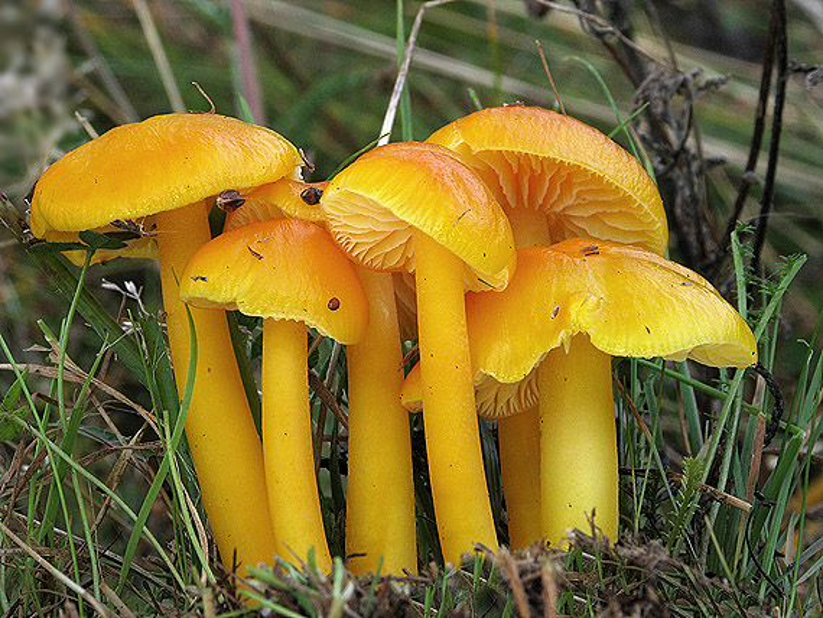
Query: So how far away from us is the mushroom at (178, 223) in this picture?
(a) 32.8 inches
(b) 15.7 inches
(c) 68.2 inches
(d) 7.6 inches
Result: (d)
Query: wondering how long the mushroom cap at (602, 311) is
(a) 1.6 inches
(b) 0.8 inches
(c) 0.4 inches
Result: (a)
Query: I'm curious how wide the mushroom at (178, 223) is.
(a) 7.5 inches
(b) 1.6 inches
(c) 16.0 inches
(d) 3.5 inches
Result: (b)
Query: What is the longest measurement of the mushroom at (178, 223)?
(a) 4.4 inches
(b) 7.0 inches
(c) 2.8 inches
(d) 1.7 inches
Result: (c)
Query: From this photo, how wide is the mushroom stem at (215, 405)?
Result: 0.4 inches
